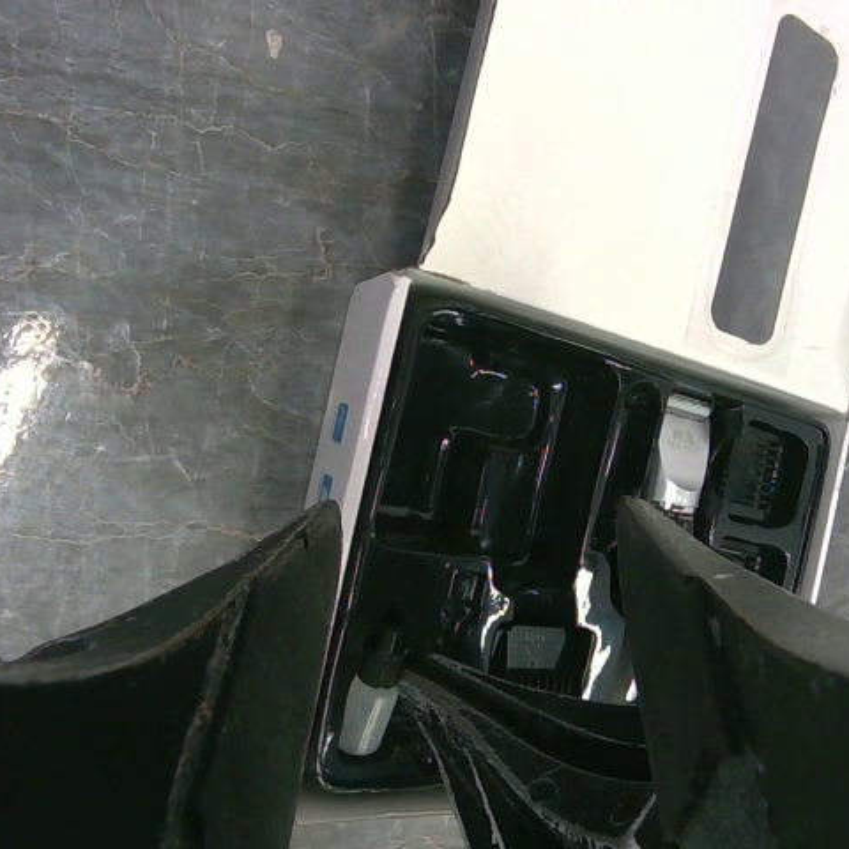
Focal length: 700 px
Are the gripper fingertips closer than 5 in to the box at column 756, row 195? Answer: no
